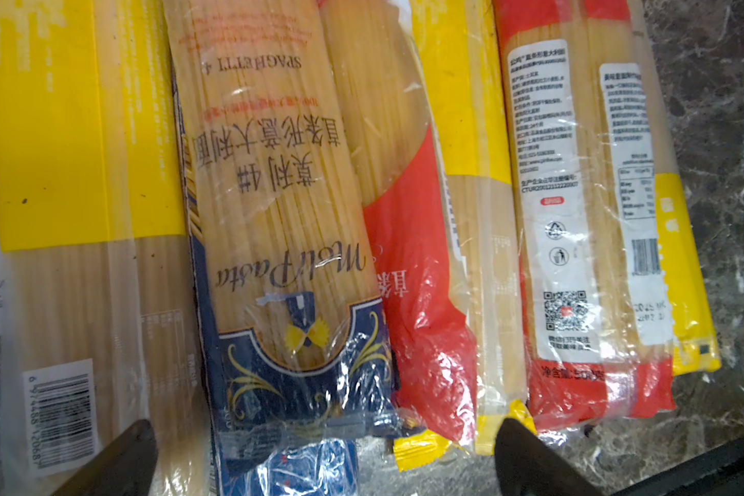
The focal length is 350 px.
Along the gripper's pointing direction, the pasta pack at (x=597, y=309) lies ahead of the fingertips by 4 in.
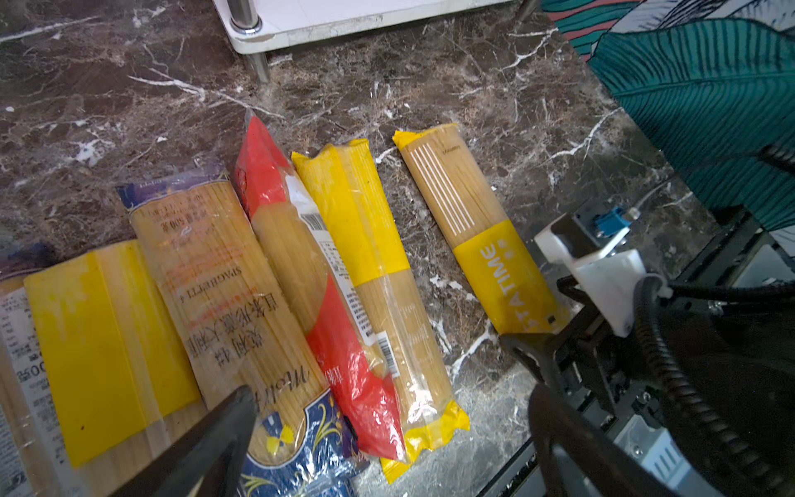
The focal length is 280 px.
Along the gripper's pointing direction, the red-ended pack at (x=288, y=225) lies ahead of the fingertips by 6 in.
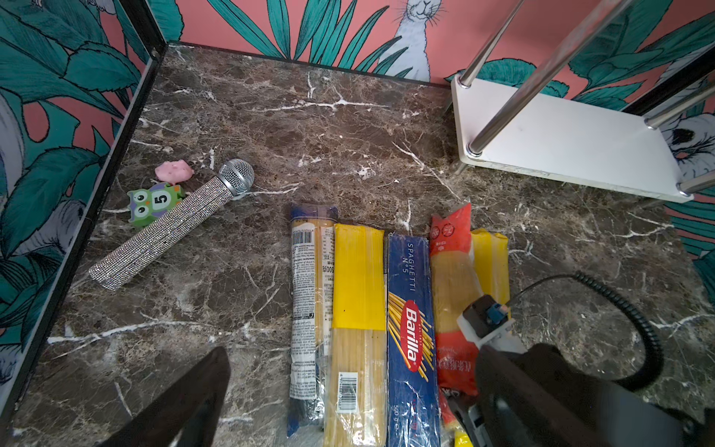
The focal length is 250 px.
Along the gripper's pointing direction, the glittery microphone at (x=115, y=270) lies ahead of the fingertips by 8 in.
